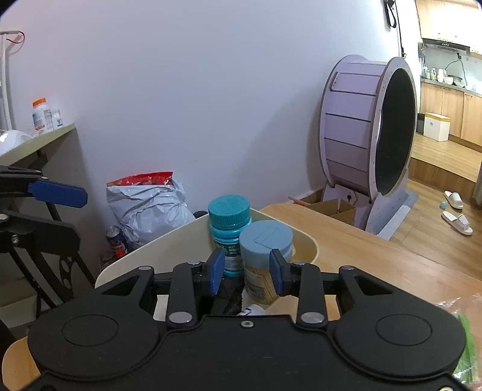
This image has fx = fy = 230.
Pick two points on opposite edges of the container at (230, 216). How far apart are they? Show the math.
Physical size: about 9.4 cm
Edge pixels: (227, 195), (236, 276)
Size in the image = sqrt((236 - 227)^2 + (276 - 195)^2) = 81 px
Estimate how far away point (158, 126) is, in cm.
67.6
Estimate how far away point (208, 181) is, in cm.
86.9
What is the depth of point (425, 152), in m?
1.595
